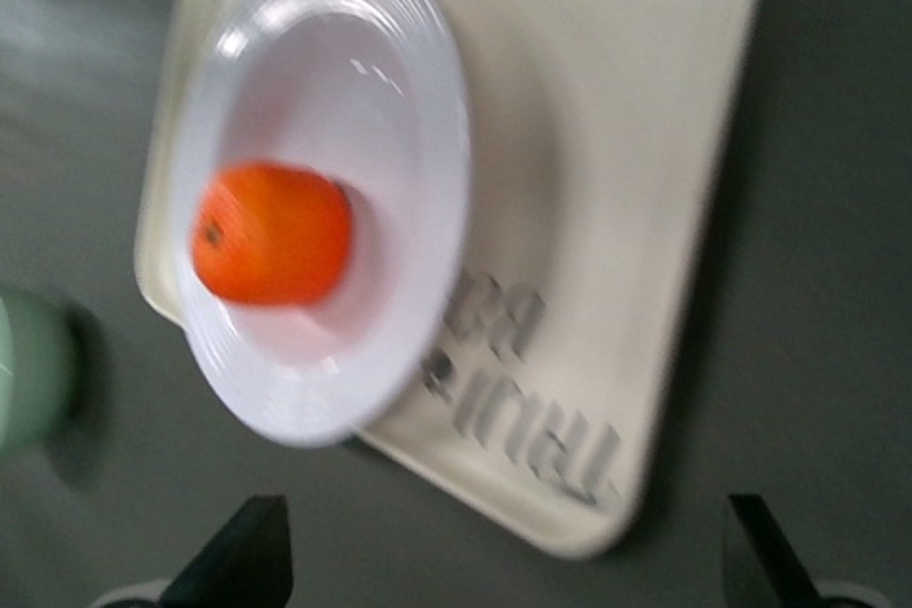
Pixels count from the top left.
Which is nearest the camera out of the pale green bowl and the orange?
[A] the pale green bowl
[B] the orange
[B] the orange

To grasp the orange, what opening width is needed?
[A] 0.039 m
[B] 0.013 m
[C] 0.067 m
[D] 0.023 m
[C] 0.067 m

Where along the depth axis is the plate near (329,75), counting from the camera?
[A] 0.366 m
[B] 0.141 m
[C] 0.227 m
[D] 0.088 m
[A] 0.366 m

